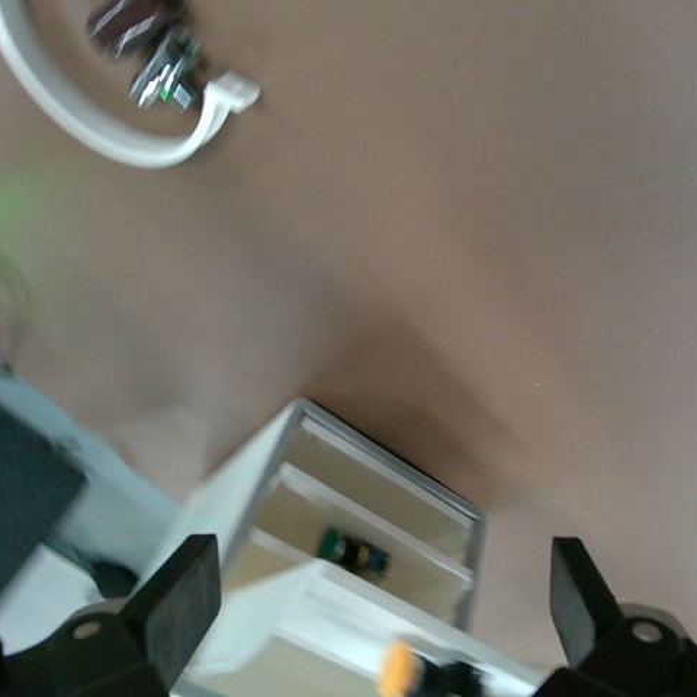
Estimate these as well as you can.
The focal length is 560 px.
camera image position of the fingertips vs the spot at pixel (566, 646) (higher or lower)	higher
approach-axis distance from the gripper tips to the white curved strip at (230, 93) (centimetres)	22.0
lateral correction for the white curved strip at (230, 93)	left
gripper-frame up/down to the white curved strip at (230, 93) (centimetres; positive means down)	-21.4
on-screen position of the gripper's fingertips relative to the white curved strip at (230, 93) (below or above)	below
